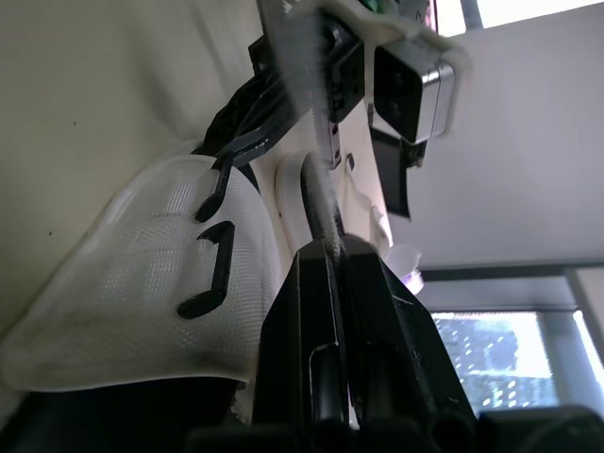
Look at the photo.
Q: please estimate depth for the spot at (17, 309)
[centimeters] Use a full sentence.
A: Along the camera's viewing axis, the spot at (17, 309) is 10.1 centimetres out.
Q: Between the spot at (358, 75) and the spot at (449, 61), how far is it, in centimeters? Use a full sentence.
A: From the spot at (449, 61) to the spot at (358, 75) it is 4.4 centimetres.
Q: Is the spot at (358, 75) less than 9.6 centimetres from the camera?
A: no
